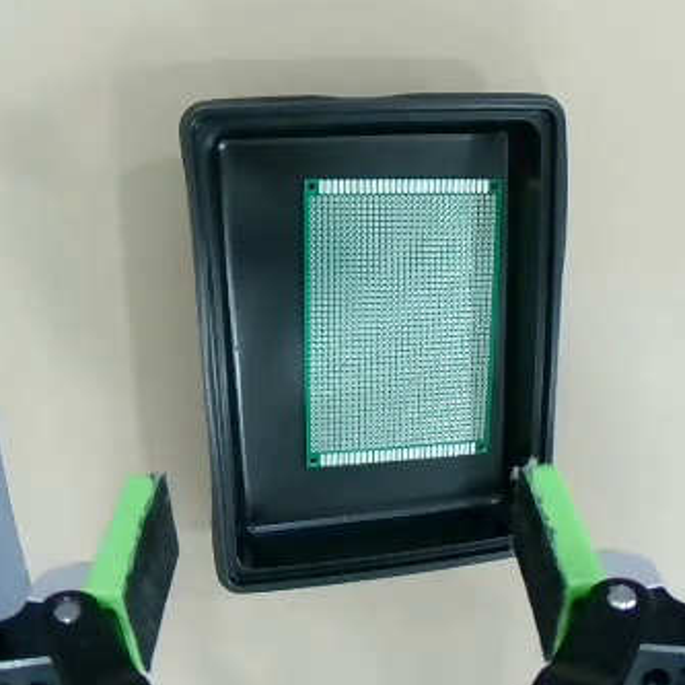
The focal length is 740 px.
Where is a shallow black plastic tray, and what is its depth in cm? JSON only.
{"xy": [291, 523], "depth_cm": 30.6}
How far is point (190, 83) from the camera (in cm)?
26.8
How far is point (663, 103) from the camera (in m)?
0.30
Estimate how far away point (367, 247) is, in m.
0.29
